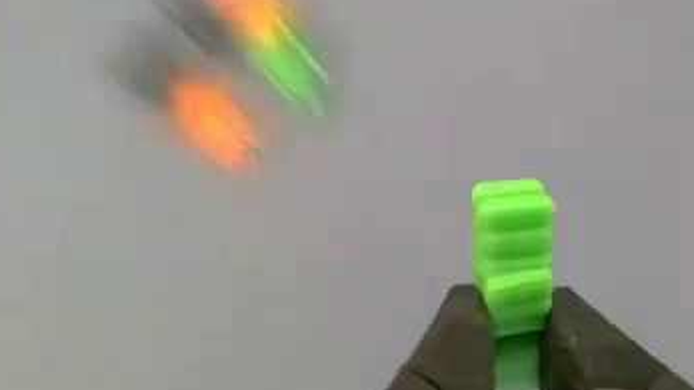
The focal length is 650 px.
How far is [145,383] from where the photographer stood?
0.242m

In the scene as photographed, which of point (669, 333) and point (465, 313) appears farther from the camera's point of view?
point (669, 333)

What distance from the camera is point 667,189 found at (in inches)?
7.87

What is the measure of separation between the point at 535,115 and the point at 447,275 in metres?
0.064

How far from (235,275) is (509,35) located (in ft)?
0.434

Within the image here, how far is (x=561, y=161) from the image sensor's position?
215 millimetres

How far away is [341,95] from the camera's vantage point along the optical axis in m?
0.251

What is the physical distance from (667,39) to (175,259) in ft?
0.638

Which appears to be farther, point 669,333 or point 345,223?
point 345,223

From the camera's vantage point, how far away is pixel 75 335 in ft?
0.846

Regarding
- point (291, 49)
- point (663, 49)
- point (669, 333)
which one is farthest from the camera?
point (291, 49)

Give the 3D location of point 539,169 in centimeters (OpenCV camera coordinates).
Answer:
(6.6, -0.9, 21.7)

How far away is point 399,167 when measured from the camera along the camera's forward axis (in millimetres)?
234

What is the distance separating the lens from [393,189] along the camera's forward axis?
233 mm

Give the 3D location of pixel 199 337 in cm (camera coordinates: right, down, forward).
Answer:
(-5.1, 5.1, 24.1)

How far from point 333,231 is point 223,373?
62 mm

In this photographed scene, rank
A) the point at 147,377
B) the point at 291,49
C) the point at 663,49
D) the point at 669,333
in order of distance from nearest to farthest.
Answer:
the point at 669,333 < the point at 663,49 < the point at 147,377 < the point at 291,49

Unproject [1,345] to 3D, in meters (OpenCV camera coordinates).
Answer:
(-0.129, 0.057, 0.267)

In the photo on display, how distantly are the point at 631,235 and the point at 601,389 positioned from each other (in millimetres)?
149

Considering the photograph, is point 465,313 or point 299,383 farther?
point 299,383

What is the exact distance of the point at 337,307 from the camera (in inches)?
8.92

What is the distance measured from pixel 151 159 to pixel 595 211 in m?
0.170

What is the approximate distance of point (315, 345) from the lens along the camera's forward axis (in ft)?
0.738
